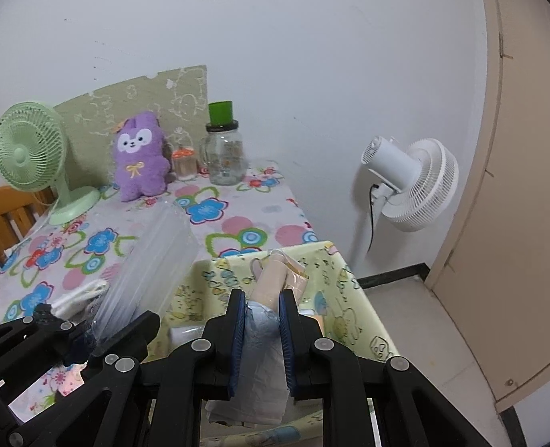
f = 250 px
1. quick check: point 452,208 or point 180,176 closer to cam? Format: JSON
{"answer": "point 180,176"}
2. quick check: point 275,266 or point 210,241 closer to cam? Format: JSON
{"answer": "point 275,266"}
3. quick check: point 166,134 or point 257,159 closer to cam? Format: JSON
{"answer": "point 166,134"}
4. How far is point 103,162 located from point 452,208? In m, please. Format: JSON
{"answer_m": 1.368}
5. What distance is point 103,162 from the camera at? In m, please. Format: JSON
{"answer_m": 0.563}
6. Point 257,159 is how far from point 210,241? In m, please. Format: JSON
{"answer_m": 0.361}
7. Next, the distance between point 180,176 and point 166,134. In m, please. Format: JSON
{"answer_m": 0.130}
